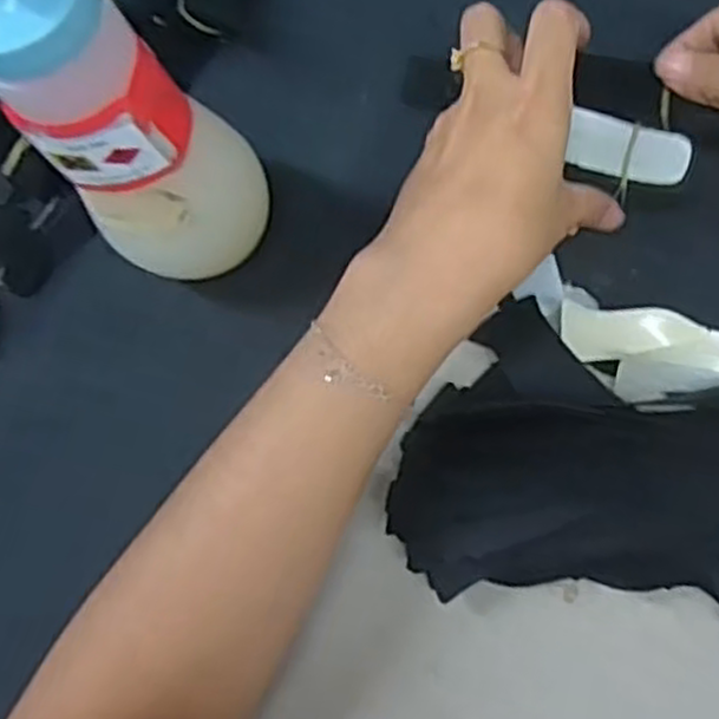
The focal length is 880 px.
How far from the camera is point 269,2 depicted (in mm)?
477

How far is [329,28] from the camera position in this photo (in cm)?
48.2

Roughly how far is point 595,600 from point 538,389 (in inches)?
3.72

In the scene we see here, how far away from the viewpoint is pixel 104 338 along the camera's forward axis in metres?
0.422

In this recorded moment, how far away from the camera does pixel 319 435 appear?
0.324 metres

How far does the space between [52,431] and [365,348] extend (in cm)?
17.0

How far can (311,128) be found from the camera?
449mm

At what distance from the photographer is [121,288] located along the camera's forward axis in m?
0.422

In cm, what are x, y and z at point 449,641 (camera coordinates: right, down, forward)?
(4.0, 11.9, 37.5)

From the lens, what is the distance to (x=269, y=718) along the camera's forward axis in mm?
377

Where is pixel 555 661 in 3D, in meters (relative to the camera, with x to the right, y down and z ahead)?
(0.085, 0.129, 0.370)

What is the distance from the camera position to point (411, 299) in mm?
315

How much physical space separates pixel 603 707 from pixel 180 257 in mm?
262

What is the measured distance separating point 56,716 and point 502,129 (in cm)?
25.6

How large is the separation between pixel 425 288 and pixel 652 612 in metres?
0.176

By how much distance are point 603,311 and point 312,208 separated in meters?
0.148

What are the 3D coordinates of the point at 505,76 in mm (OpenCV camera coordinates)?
(59, -112, 340)

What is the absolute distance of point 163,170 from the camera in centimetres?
34.6
